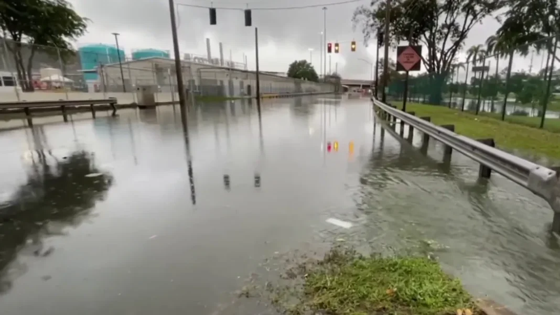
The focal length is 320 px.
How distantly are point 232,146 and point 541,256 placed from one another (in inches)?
251

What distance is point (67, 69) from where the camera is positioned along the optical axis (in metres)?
20.3

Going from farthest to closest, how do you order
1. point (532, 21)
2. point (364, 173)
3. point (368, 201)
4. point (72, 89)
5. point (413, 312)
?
point (532, 21) > point (72, 89) > point (364, 173) > point (368, 201) > point (413, 312)

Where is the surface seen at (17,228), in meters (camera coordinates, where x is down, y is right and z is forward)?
(0.78, -2.91, 3.59)

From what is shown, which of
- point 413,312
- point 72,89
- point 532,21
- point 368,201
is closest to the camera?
point 413,312

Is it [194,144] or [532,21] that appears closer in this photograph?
[194,144]

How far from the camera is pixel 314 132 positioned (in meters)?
10.5

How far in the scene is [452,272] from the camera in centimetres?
260

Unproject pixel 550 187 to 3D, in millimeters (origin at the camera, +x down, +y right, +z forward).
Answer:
(276, 2454, 2939)

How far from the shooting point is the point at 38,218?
12.6 ft

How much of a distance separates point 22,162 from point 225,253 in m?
6.04

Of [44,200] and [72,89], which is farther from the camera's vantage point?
[72,89]

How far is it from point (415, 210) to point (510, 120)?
11476mm

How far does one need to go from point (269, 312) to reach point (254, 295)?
0.68 feet

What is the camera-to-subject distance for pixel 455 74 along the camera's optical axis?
63.2 feet

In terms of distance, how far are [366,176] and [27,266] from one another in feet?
14.6

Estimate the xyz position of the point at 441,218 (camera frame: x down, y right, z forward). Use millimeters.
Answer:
(684, 1805, 3619)

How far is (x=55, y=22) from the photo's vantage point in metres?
26.0

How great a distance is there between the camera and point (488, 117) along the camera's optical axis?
14.2m

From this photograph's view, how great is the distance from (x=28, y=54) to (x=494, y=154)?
22.1 meters

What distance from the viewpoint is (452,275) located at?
2.54m

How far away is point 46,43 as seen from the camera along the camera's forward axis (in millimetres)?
26234

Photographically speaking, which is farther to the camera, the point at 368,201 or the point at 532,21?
the point at 532,21
